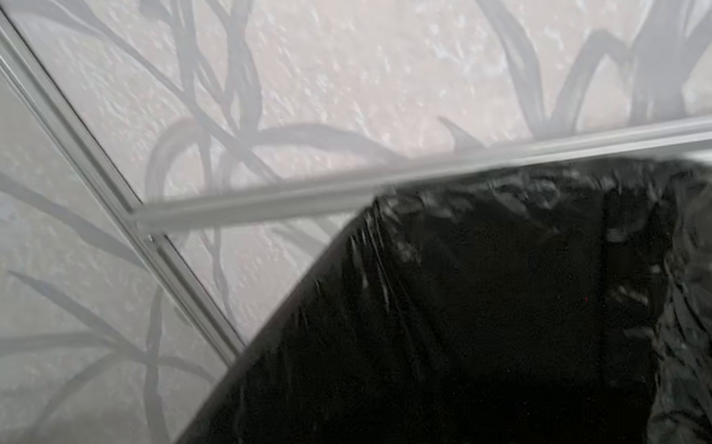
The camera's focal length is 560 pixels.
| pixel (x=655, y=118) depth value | 15.1in |
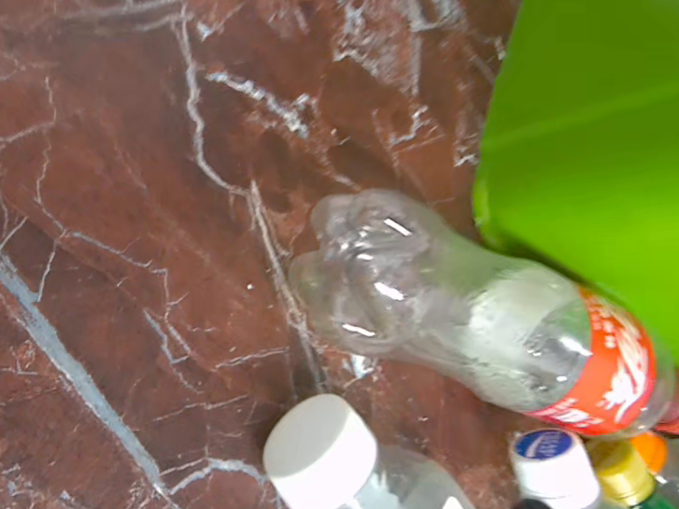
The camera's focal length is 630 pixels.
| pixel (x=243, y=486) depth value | 10.1in |
